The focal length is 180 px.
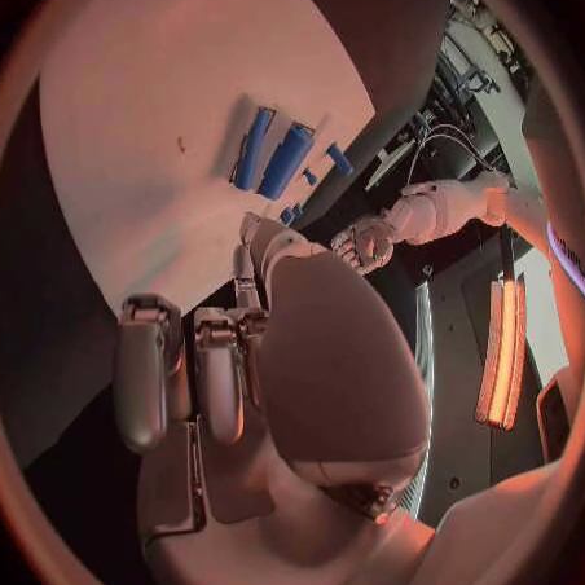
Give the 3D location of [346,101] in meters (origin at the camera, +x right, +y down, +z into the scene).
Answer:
(0.067, -0.185, 0.156)

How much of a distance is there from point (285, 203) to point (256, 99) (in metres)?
0.190

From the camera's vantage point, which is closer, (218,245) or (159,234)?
(159,234)

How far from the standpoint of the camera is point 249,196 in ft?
0.611

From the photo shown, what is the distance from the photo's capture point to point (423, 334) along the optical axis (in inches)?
75.54

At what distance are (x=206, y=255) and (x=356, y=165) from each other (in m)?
0.468

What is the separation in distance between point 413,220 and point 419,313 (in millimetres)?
2420

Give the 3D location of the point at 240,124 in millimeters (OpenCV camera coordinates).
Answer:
(-36, -96, 98)

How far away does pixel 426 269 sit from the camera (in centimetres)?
227.1

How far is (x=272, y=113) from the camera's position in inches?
3.76

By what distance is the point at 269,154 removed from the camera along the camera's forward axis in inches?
5.08

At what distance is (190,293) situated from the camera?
0.254m

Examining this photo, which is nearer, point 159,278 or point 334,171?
point 159,278

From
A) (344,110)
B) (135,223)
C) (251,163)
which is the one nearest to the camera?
(135,223)

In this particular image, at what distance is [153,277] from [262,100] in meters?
0.164

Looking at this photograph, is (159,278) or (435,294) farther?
(435,294)

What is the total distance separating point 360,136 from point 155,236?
0.366 metres

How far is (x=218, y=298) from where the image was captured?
387mm

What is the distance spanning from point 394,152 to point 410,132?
198mm

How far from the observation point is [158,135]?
0.199ft

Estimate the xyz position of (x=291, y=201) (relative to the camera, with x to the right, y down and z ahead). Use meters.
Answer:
(0.000, -0.130, 0.292)

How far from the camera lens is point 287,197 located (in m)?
0.265

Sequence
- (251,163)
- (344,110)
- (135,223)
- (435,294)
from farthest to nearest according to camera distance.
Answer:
1. (435,294)
2. (344,110)
3. (251,163)
4. (135,223)
